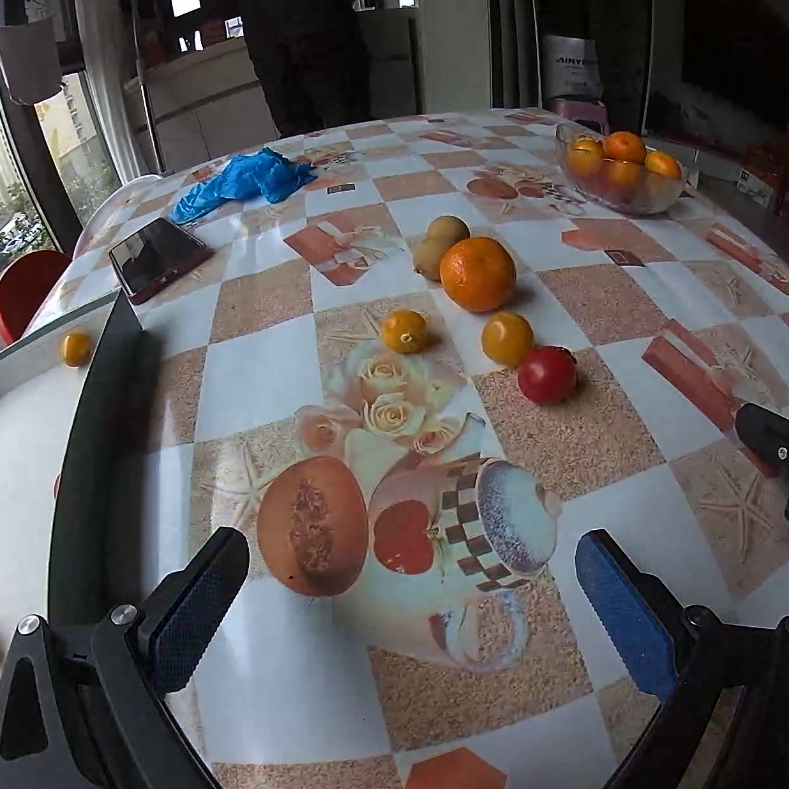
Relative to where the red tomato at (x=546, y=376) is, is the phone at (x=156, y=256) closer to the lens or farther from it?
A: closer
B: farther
B: farther

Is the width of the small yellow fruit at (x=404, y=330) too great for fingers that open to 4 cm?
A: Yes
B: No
B: No

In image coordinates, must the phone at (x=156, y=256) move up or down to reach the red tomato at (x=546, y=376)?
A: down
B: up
A: down

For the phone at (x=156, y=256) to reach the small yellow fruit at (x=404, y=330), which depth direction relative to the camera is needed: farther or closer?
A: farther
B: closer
B: closer

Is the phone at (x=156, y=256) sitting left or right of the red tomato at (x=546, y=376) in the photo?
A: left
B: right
A: left

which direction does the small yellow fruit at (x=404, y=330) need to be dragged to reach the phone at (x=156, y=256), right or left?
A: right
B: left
B: left

